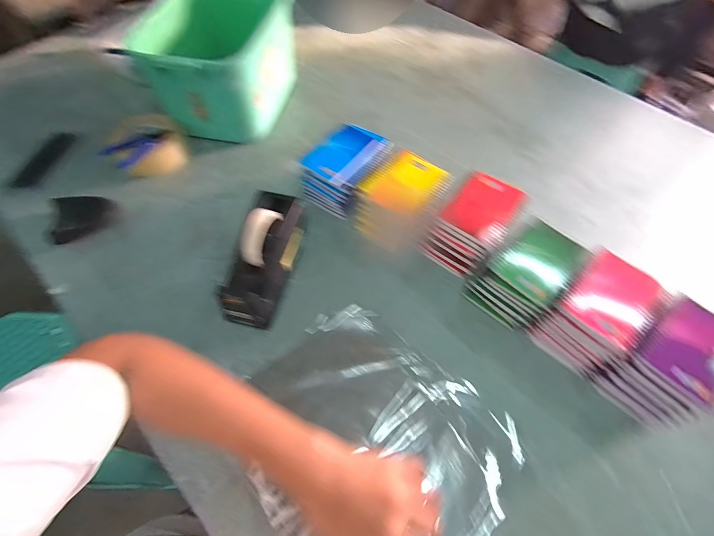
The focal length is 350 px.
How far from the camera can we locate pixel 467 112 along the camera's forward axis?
0.860 metres

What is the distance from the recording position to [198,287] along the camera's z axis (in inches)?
23.51

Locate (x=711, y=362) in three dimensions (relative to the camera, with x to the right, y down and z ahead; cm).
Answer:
(43.3, 11.6, 42.7)

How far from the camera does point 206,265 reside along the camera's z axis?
2.019 ft

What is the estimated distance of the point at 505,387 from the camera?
53.0 centimetres

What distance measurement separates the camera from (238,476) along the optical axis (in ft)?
1.522

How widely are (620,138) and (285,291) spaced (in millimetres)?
784

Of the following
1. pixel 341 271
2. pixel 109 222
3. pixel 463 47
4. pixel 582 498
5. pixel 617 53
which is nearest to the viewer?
pixel 582 498

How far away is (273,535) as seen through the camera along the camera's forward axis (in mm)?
434

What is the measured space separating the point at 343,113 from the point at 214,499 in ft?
2.578

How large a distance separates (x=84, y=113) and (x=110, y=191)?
1.142ft

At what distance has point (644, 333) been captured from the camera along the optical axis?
0.450m

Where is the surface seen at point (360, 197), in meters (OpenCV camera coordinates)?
(0.007, -0.123, 0.614)

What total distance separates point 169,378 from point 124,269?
1.531ft

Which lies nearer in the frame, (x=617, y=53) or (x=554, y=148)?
(x=554, y=148)

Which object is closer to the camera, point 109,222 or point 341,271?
point 341,271

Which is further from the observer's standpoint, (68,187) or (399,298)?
(68,187)

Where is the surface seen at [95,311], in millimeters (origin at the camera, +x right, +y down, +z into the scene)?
(-458, 75, 612)

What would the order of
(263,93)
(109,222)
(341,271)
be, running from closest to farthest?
1. (341,271)
2. (109,222)
3. (263,93)

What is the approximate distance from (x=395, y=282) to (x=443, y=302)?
0.087 m

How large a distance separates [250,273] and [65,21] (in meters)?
1.597

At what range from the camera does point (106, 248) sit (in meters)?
0.666

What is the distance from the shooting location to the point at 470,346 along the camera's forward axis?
22.13 inches
